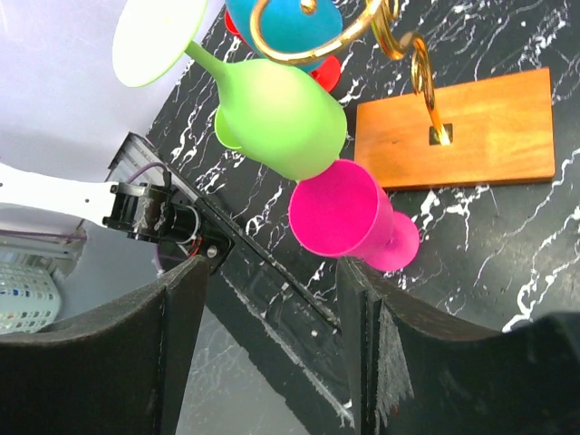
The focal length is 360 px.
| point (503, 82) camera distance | 15 inches |
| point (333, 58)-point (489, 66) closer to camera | Point (489, 66) |
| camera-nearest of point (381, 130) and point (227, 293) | Point (381, 130) |
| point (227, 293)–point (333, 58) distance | 15 inches |
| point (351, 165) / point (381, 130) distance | 7 inches |
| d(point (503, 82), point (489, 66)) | 2 inches |
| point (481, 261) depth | 15 inches |
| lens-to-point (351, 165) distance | 12 inches |
